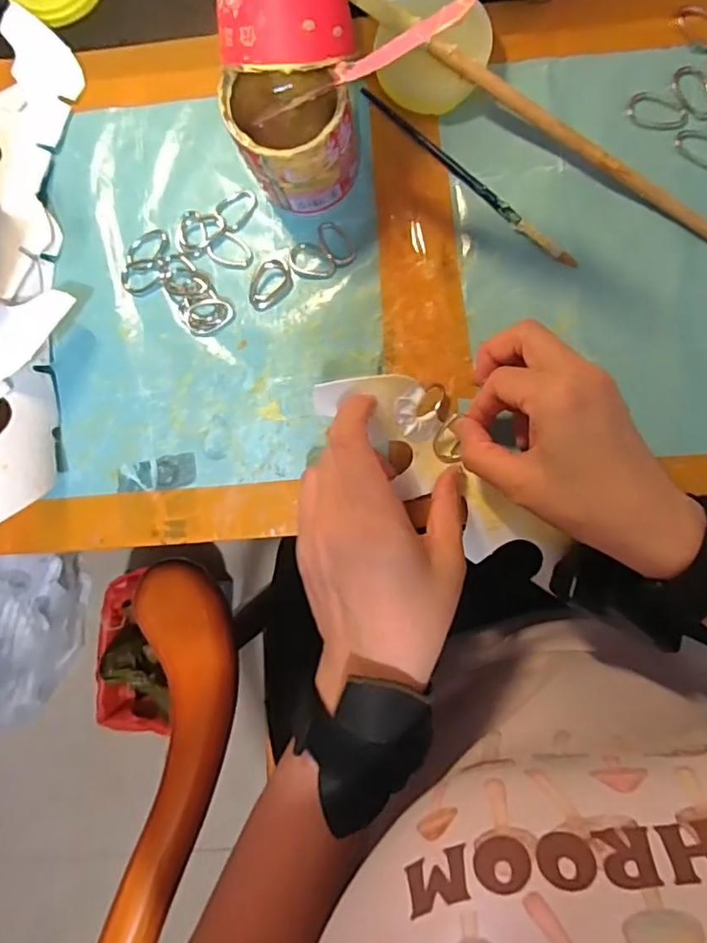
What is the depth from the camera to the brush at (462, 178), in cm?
35.2
